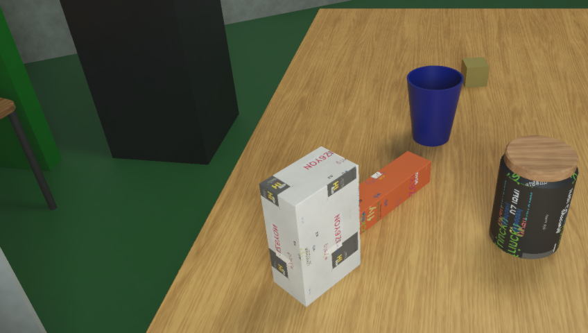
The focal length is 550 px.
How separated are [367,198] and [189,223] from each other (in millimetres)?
1310

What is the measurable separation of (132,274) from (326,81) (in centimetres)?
102.4

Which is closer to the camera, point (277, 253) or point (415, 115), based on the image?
point (277, 253)

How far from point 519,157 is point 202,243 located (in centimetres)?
44.2

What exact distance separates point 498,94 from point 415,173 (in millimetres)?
360

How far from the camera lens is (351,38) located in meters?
1.345

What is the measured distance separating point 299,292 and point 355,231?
10.3 centimetres

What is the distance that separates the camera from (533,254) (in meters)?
0.704

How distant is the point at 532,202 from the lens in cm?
65.9

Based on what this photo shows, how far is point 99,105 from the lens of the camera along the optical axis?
2.227 meters

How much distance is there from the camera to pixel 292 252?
25.38 inches

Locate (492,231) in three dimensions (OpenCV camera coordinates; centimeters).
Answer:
(26.5, 8.7, 73.5)

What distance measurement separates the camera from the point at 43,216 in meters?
2.099

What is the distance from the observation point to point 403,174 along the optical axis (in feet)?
2.691

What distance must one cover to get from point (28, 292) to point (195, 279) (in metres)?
1.296

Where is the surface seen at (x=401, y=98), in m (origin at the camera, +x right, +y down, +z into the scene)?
(0.211, -0.135, 1.087)

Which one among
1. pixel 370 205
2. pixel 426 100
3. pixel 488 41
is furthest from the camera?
pixel 488 41

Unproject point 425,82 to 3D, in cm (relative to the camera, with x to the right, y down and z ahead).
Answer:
(22.7, -14.4, 95.0)

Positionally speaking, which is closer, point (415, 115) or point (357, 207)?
point (357, 207)

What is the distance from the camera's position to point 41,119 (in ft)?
7.427

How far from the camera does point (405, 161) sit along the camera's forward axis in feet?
2.773

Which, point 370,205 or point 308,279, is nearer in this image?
point 308,279

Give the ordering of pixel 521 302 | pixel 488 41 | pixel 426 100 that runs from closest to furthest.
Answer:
pixel 521 302
pixel 426 100
pixel 488 41
